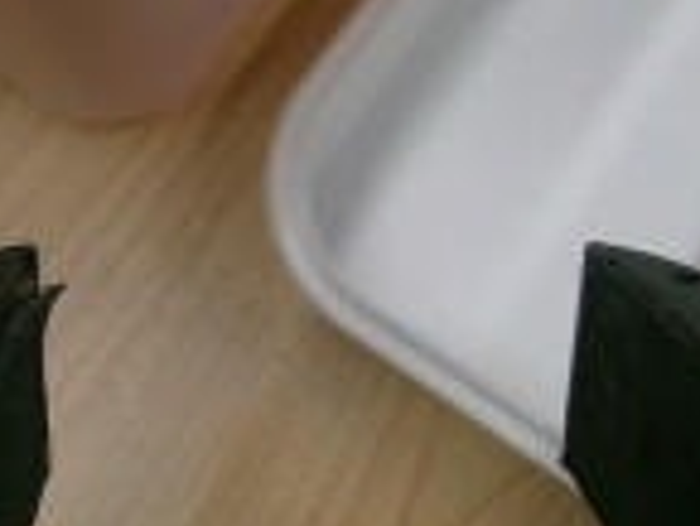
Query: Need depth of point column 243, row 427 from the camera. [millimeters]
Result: Somewhere near 172 millimeters.
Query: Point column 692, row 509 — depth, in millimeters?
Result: Roughly 87 millimeters.
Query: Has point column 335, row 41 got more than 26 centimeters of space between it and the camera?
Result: Nope.
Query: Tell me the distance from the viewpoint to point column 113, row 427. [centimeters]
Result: Close to 17.1 centimeters.
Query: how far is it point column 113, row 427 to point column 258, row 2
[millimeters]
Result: Somewhere around 76 millimeters.
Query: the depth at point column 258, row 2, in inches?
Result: Estimated at 7.0 inches.
